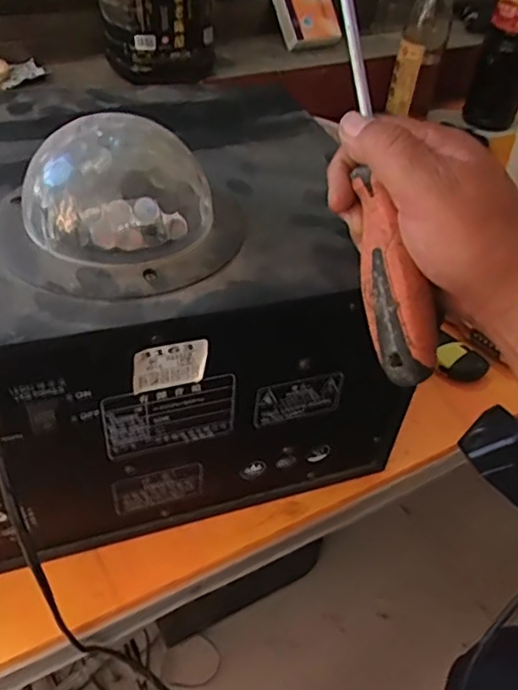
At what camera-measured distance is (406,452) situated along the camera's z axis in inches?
18.41

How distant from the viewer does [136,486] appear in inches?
14.70

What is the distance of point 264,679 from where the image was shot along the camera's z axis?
819mm

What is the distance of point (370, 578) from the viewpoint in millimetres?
925

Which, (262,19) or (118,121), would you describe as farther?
(262,19)

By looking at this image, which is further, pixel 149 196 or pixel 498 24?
pixel 498 24

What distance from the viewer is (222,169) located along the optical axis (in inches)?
15.69

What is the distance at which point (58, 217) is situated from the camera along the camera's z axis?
0.961ft

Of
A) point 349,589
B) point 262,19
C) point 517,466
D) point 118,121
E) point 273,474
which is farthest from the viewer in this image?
point 349,589

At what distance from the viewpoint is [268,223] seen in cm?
35.2

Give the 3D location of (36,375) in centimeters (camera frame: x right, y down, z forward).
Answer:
(-10.5, 1.4, 28.6)

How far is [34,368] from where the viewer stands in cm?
28.3

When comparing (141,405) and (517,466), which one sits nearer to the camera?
(517,466)

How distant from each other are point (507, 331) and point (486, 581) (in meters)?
0.76

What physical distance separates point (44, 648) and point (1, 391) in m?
0.17

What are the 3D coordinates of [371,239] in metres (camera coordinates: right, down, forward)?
(0.055, -0.051, 0.293)

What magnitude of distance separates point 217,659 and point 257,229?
0.68 metres

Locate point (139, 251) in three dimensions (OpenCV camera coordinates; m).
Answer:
(-0.060, -0.047, 0.302)

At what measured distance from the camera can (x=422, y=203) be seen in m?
0.26

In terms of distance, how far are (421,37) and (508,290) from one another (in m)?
0.67

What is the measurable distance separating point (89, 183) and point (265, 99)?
24.4 centimetres

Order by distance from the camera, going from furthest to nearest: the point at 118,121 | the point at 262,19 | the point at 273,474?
the point at 262,19, the point at 273,474, the point at 118,121

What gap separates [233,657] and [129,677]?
0.14 m
